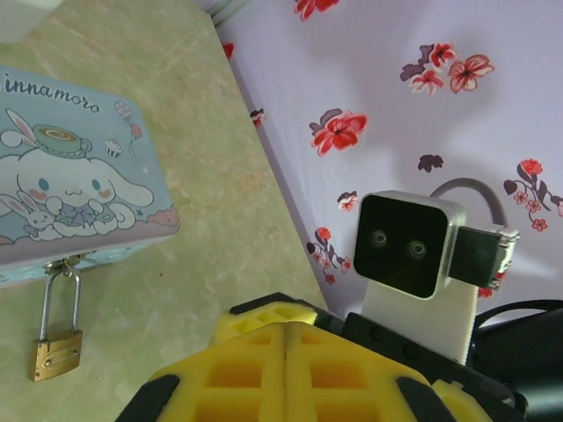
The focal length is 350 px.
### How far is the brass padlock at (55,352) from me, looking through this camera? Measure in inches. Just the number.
9.0

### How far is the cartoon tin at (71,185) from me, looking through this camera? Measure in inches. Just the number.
8.9

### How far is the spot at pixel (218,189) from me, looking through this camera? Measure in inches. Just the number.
19.7

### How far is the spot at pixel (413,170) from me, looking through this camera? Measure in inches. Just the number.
24.9

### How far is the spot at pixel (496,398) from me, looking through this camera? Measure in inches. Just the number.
4.5

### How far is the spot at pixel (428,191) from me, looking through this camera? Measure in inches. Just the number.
24.6

